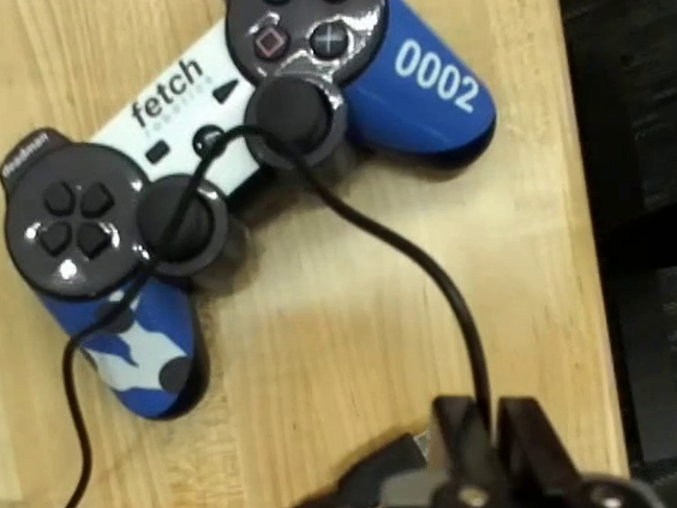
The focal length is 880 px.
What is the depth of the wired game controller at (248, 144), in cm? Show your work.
Actual size ≈ 13.9 cm
Edges: (53, 316), (406, 6)
Apparent size = √((406 - 53)² + (316 - 6)²) = 470 px
Distance = focal length × actual size / apparent size = 880 × 13.9 / 470 = 26.0 cm
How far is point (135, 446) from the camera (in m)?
0.31
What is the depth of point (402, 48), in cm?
25.7
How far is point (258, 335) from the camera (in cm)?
30.6
